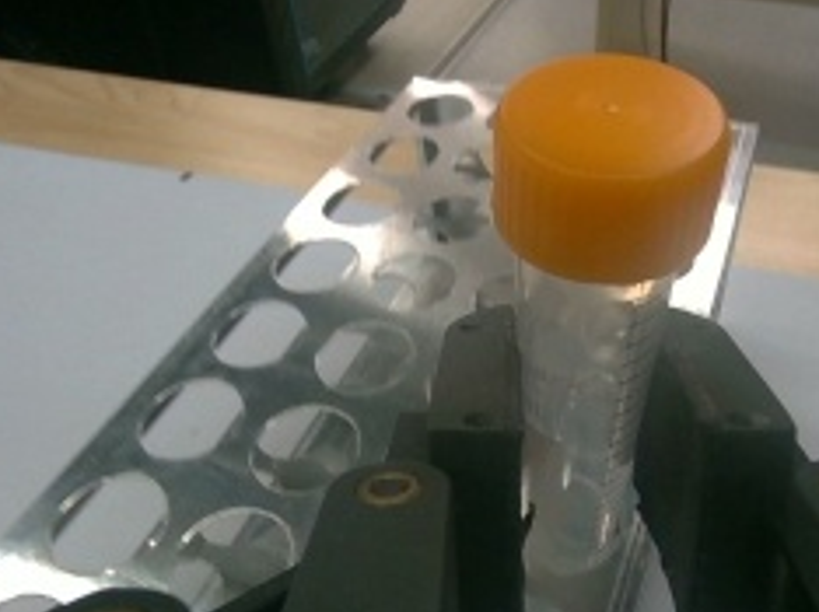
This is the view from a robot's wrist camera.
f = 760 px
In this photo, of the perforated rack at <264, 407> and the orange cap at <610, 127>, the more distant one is the perforated rack.
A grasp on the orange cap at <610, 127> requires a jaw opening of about 0.019 meters.
